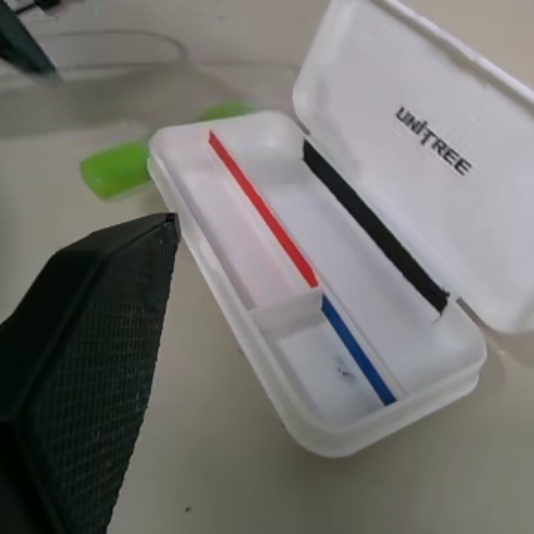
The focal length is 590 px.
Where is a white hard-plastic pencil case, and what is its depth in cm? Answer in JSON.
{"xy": [358, 237], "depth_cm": 28.4}
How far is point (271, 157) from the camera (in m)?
0.325
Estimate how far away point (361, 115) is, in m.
0.283
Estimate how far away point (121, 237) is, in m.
0.084
